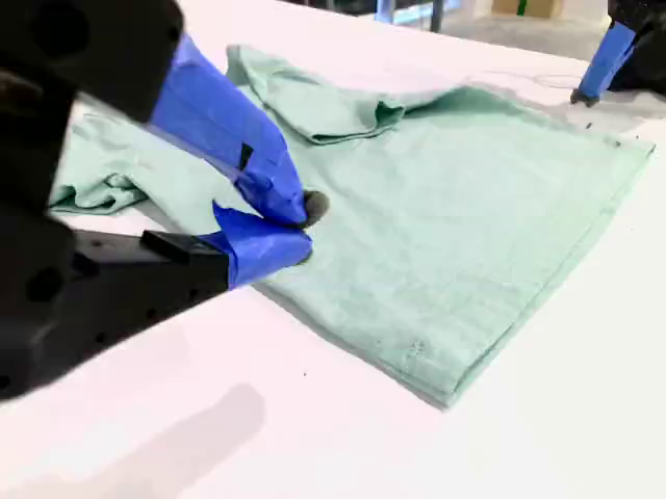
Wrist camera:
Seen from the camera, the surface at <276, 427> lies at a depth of 139mm.
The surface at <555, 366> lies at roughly 162mm from the camera.
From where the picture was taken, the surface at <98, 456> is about 130mm away.
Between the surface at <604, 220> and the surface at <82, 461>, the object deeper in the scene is the surface at <604, 220>.
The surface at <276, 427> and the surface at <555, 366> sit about 99mm from each other.
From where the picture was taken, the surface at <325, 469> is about 130mm away.
